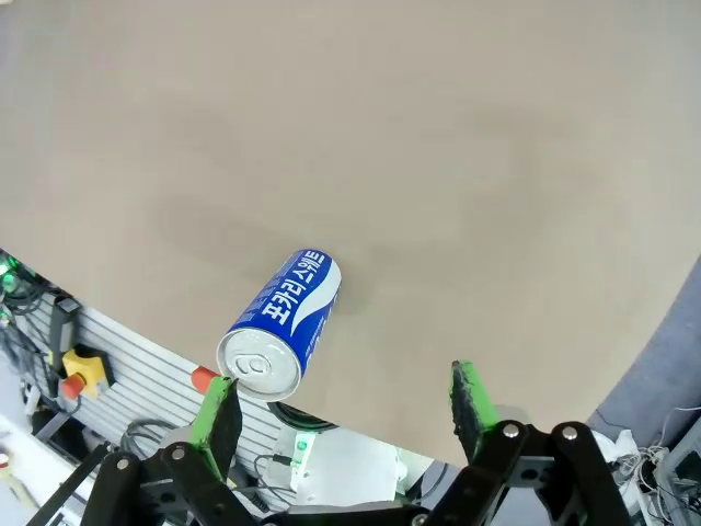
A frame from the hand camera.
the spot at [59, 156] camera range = 332 millimeters
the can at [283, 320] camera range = 224 millimeters
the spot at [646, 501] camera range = 1384 millimeters
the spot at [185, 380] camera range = 604 millimeters
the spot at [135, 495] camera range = 82 millimeters
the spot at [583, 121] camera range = 251 millimeters
